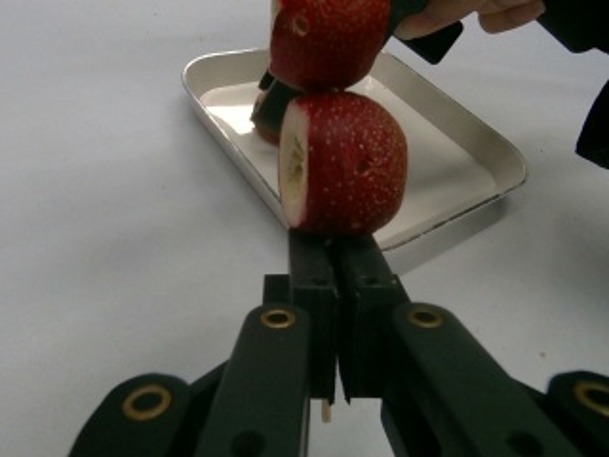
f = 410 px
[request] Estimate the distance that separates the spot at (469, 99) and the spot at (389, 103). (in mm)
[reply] about 77 mm
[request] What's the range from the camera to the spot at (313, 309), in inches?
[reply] about 3.1 in
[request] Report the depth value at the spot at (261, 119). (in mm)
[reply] about 190 mm
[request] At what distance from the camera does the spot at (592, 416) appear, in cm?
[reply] about 5.5 cm
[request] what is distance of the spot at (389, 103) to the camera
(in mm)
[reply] about 269 mm
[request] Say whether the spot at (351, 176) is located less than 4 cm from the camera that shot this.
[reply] no
